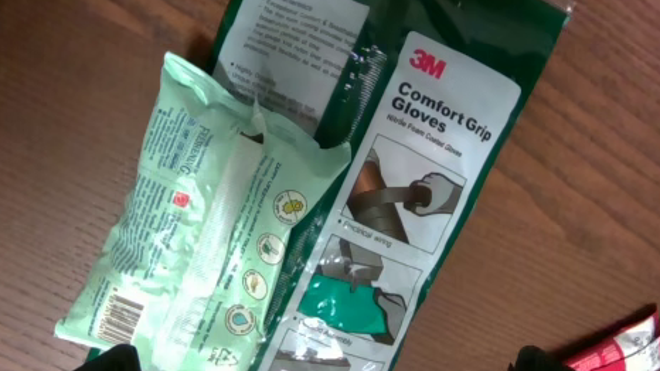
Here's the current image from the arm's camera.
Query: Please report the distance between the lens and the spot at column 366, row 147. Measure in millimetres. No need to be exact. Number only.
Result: 200
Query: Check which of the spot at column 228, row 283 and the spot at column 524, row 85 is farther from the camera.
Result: spot at column 524, row 85
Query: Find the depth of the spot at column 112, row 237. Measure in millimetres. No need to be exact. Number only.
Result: 186
